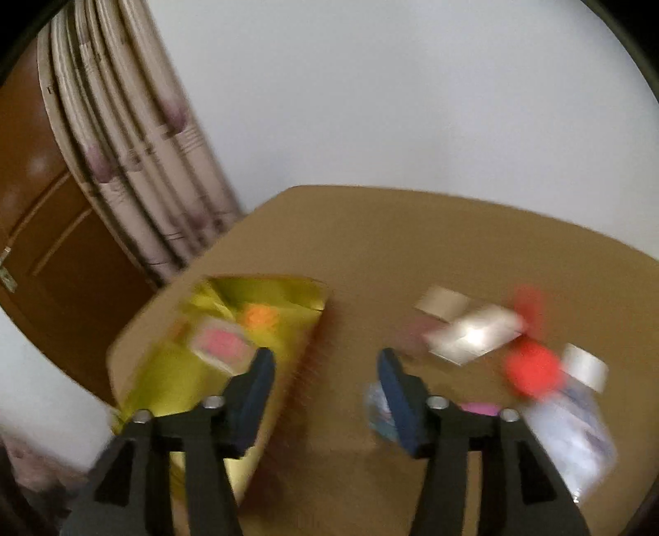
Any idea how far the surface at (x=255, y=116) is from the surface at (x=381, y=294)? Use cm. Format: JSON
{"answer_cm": 56.1}

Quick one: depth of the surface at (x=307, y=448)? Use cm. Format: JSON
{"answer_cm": 19.0}

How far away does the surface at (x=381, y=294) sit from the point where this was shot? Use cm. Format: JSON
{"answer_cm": 27.9}

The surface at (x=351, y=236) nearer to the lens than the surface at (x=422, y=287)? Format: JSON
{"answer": false}

